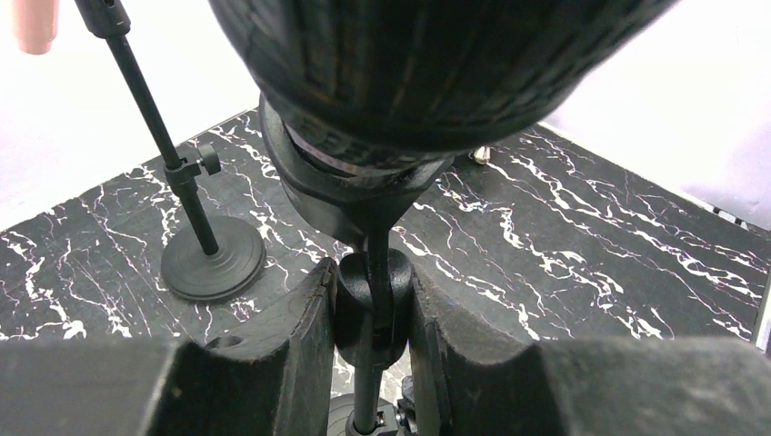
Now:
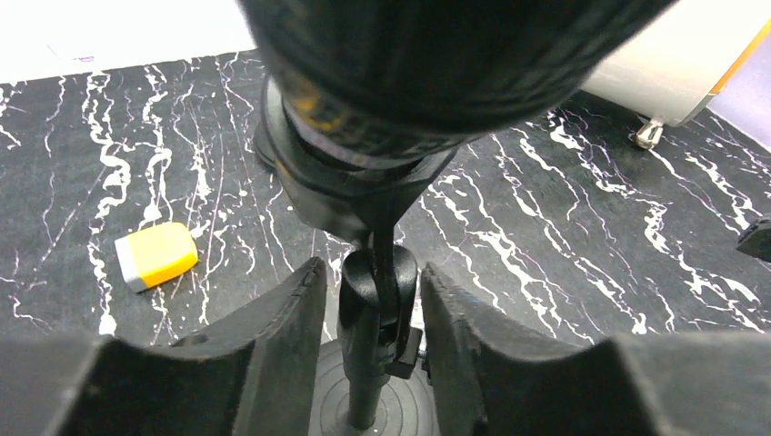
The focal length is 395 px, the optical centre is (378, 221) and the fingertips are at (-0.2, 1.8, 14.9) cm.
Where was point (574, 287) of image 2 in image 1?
[472, 303]
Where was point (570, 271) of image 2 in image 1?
[465, 291]
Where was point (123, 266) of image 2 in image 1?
out of view
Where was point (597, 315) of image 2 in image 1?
[494, 319]
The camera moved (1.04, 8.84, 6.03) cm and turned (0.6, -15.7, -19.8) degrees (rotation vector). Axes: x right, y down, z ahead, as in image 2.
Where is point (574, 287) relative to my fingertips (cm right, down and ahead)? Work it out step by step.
Match in image 1: (472, 303)
Lens distortion: small
Corrected for the turn = (472, 303) rotated by (-0.6, 15.7, 19.8) degrees = (556, 365)
Parallax in y = 365 - 287 = 78 px
Pixels from centre = 365 - 221 = 144 px
Depth = (focal length * move down - pixels from centre * move ahead) / parallax = (395 * 8.84 - 144 * 6.03) / 78 = (3491.8 - 868.32) / 78 = 2623.48 / 78 = 33.6 cm
Right of the camera = (x - centre x) * depth / focal length = (574 - 378) * 33.6 / 395 = 16.7 cm
Down from the camera = (y - centre y) * depth / focal length = (287 - 221) * 33.6 / 395 = 5.6 cm
Offset = (right, down, depth) - fingertips = (16.7, 5.6, 33.6) - (-0.2, 1.8, 14.9) = (16.9, 3.8, 18.7) cm
Between the fingers? no
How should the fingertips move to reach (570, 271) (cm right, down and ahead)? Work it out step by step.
Match in image 1: (465, 291)
Lens distortion: small
Corrected for the turn = (465, 291) rotated by (-0.6, 15.7, 19.8) degrees = (553, 350)
Parallax in y = 350 - 271 = 79 px
Pixels from centre = 350 - 221 = 129 px
Depth = (focal length * move down - pixels from centre * move ahead) / parallax = (395 * 8.84 - 129 * 6.03) / 79 = (3491.8 - 777.87) / 79 = 2713.93 / 79 = 34.4 cm
Right of the camera: about 16.9 cm
Down from the camera: about 4.3 cm
Offset = (right, down, depth) - fingertips = (16.9, 4.3, 34.4) - (-0.2, 1.8, 14.9) = (17.1, 2.5, 19.5) cm
Between the fingers? no
